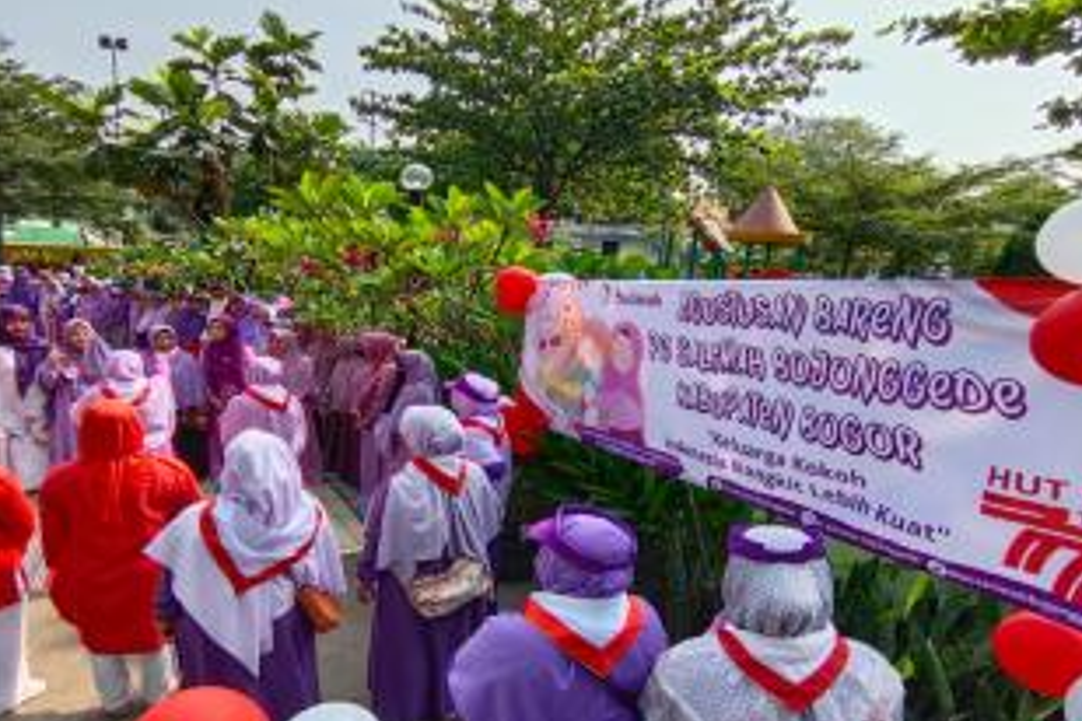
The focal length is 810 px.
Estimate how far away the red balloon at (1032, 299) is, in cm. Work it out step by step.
Edges: (982, 288), (1075, 288)
Physical span ≈ 27.7 cm
Span in the image = 1075 - 982 = 93 px
Depth = focal length * physical span / span in the image = 810 * 27.7 / 93 = 241.3 cm
